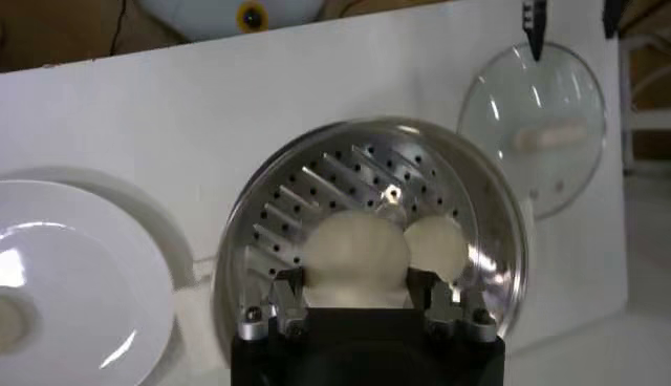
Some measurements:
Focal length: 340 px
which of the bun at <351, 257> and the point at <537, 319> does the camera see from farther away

point at <537, 319>

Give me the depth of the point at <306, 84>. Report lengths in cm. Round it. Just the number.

48

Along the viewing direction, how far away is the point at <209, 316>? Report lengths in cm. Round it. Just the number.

28

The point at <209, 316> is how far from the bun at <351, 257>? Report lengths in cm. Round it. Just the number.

14

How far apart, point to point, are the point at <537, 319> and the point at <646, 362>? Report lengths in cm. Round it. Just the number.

15

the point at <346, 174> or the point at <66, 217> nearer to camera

point at <346, 174>

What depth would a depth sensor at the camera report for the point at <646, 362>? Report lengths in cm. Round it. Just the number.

55

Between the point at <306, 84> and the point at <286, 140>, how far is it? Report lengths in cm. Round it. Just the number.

8

